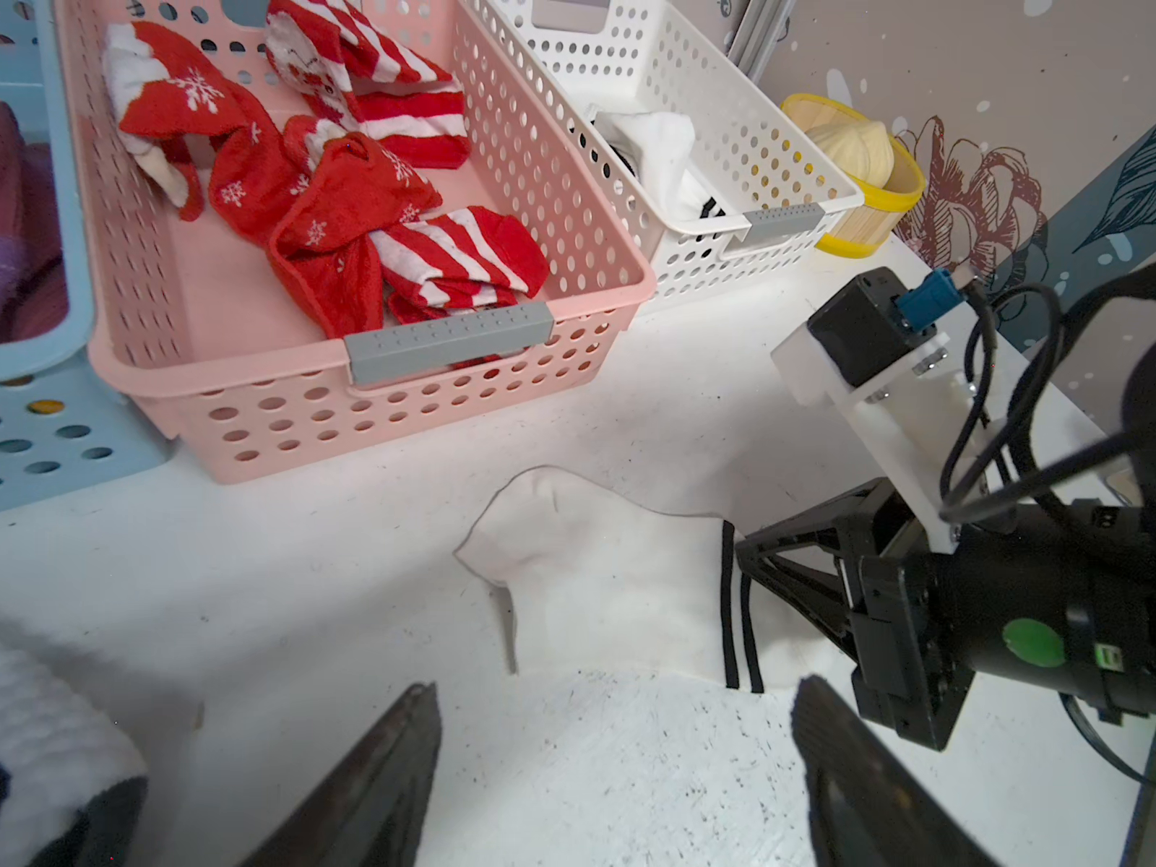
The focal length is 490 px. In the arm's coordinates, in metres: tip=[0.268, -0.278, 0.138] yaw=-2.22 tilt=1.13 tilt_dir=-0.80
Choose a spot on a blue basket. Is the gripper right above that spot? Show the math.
Blue basket: pixel (32, 413)
Where the gripper would land: (512, 754)
Error right in the picture ≈ -0.171 m
Error up in the picture ≈ 0.078 m
Picture right, in the arm's axes = (cos(yaw), sin(yaw)) = (cos(-2.22), sin(-2.22)) = (-0.605, -0.797)
Picture up, in the arm's axes = (-sin(yaw), cos(yaw)) = (0.797, -0.605)
Move = error right × picture right + error up × picture up = -0.171 × (-0.605, -0.797) + 0.078 × (0.797, -0.605) = (0.166, 0.089) m
Target = tip + move = (0.268, -0.278) + (0.166, 0.089) = (0.434, -0.189) m
Distance to move = √(0.166² + 0.089²) = 0.188 m
Lined up (within 0.02 m)? 0.188 ≥ 0.02, so no
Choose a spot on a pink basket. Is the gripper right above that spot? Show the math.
Pink basket: pixel (206, 344)
Where the gripper would land: (512, 754)
Error right in the picture ≈ -0.169 m
Error up in the picture ≈ 0.154 m
Picture right, in the arm's axes = (cos(yaw), sin(yaw)) = (cos(-2.22), sin(-2.22)) = (-0.605, -0.797)
Picture up, in the arm's axes = (-sin(yaw), cos(yaw)) = (0.797, -0.605)
Move = error right × picture right + error up × picture up = -0.169 × (-0.605, -0.797) + 0.154 × (0.797, -0.605) = (0.225, 0.042) m
Target = tip + move = (0.268, -0.278) + (0.225, 0.042) = (0.493, -0.236) m
Distance to move = √(0.225² + 0.042²) = 0.229 m
Lined up (within 0.02 m)? 0.229 ≥ 0.02, so no
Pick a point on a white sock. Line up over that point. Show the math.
White sock: pixel (620, 579)
Where the gripper would land: (512, 754)
Error right in the picture ≈ 0.046 m
Error up in the picture ≈ 0.070 m
Picture right, in the arm's axes = (cos(yaw), sin(yaw)) = (cos(-2.22), sin(-2.22)) = (-0.605, -0.797)
Picture up, in the arm's axes = (-sin(yaw), cos(yaw)) = (0.797, -0.605)
Move = error right × picture right + error up × picture up = 0.046 × (-0.605, -0.797) + 0.070 × (0.797, -0.605) = (0.028, -0.079) m
Target = tip + move = (0.268, -0.278) + (0.028, -0.079) = (0.296, -0.357) m
Distance to move = √(0.028² + (-0.079)²) = 0.084 m
Already lined up (within 0.02 m)? 0.084 ≥ 0.02, so no
